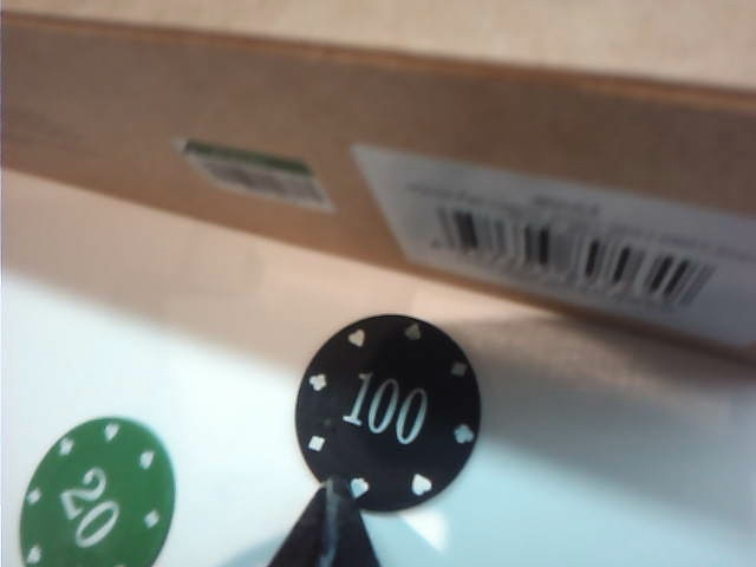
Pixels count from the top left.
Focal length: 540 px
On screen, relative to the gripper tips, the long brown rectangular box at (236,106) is higher.
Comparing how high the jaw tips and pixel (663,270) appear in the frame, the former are lower.
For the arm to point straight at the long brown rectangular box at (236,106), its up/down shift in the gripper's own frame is 6 cm up.
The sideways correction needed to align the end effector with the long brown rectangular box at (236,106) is 1 cm left.
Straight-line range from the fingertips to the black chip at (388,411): 2 cm.
